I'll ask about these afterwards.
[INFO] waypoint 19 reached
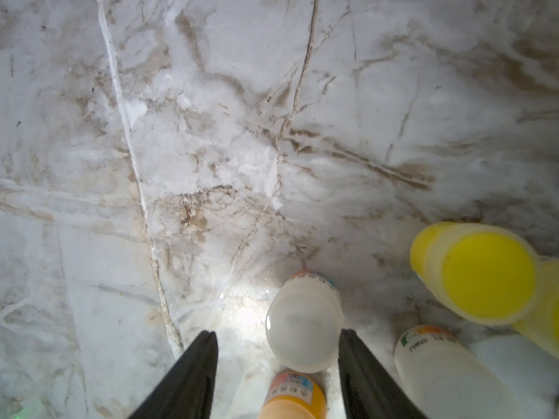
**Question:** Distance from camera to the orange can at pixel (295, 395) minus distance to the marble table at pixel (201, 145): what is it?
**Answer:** -0.033 meters.

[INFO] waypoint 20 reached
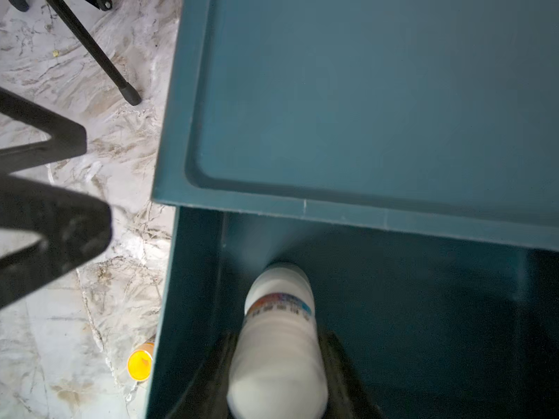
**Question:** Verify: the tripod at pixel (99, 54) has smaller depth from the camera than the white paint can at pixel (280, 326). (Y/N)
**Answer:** N.

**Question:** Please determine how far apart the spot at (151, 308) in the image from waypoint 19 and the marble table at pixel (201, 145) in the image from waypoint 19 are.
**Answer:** 0.107 meters.

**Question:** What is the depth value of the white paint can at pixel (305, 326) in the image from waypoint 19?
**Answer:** 0.103 meters.

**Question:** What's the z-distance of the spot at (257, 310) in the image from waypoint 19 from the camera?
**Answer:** 0.140 meters.

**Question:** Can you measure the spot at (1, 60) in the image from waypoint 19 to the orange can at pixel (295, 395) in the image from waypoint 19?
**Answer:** 0.325 meters.

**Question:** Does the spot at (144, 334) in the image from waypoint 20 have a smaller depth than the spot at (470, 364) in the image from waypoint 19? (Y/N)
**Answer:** N.

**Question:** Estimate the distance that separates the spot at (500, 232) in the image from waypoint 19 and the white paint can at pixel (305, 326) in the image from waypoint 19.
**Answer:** 0.081 meters.

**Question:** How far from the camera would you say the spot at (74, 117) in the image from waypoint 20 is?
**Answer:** 0.336 meters.

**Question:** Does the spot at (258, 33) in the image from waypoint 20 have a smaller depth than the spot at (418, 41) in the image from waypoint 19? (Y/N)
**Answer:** Y.

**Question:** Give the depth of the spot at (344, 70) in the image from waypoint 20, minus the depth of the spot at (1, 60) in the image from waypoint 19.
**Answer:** -0.112 meters.

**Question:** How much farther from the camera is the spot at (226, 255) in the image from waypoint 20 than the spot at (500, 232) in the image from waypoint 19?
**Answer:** 0.058 meters.

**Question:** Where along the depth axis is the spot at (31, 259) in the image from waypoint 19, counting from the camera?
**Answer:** 0.184 meters.

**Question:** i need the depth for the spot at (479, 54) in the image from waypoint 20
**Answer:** 0.079 meters.

